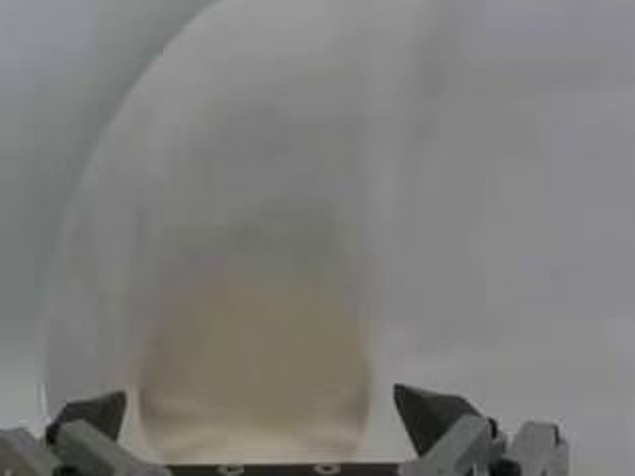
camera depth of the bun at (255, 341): 24.0 cm.
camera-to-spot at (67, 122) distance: 22.8 cm.
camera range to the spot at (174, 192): 22.6 cm.
